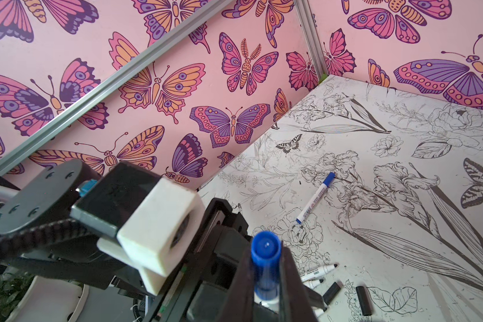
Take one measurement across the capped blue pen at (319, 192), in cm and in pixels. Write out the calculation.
True span ≈ 13.7 cm
Opposite edges: (297, 222), (334, 173)
Span in the image = √((334 − 297)² + (222 − 173)²) = 61 px
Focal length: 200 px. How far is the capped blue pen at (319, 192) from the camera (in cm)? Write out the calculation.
Distance from the camera = focal length × true span / span in the image = 200 × 13.7 / 61 = 44.9 cm
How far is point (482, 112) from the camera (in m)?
0.402
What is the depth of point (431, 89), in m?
0.489
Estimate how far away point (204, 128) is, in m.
0.697
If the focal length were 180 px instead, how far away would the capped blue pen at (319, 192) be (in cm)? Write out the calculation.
Distance from the camera = focal length × true span / span in the image = 180 × 13.7 / 61 = 40.4 cm
